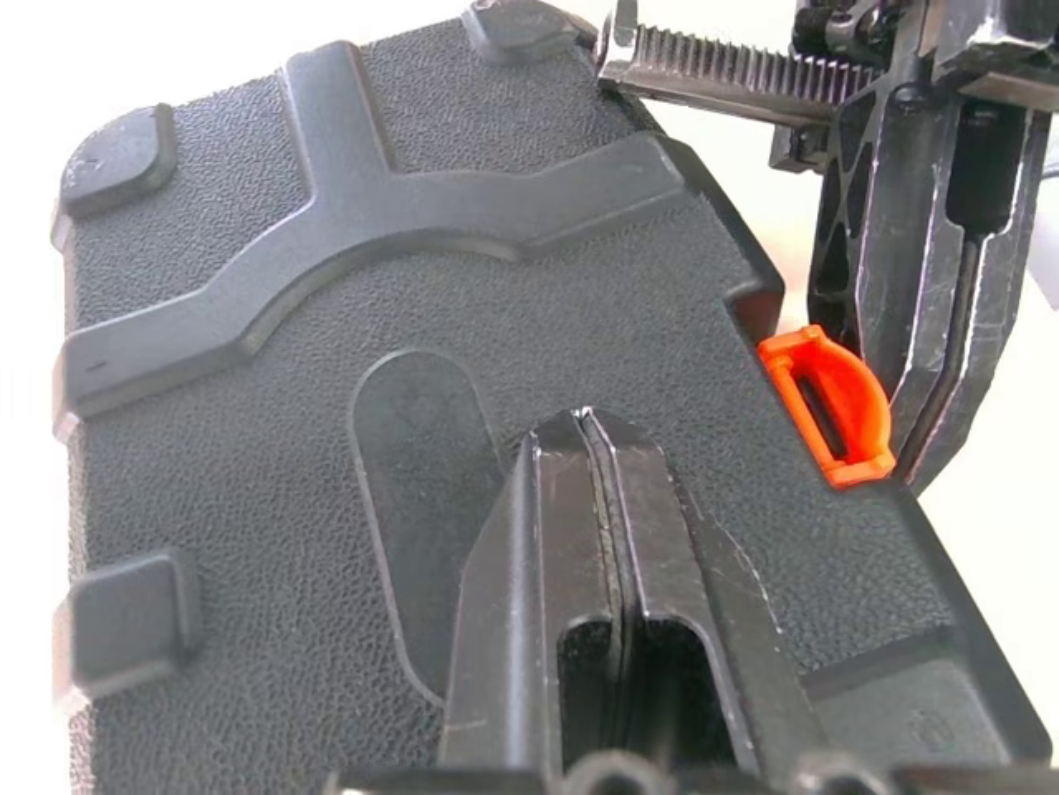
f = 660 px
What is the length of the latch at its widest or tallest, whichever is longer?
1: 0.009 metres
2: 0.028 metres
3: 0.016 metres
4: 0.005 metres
2: 0.028 metres
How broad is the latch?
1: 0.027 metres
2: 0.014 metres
2: 0.014 metres
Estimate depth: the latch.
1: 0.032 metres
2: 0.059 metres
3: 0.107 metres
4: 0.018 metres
3: 0.107 metres
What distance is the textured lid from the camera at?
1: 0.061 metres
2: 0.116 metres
2: 0.116 metres
